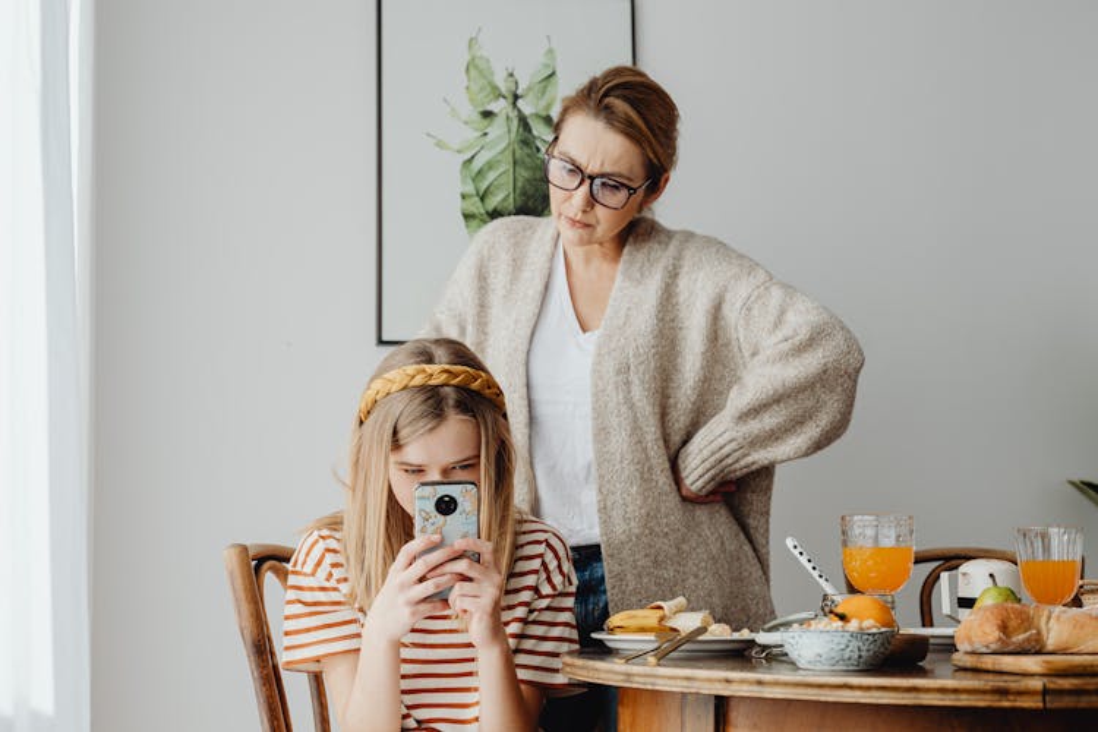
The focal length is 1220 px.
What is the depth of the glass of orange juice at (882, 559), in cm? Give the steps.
Edge pixels: (877, 514), (877, 594)
Real size ≈ 9.4 cm
Size in pixels = 594 - 514 = 80 px
Distance = focal length × real size / size in pixels = 1220 × 9.4 / 80 = 143.3 cm
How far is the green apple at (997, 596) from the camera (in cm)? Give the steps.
Edge pixels: (974, 603), (1020, 598)
Real size ≈ 4.7 cm
Size in pixels = √((1020 - 974)² + (603 - 598)²) = 46 px
Distance = focal length × real size / size in pixels = 1220 × 4.7 / 46 = 124.7 cm
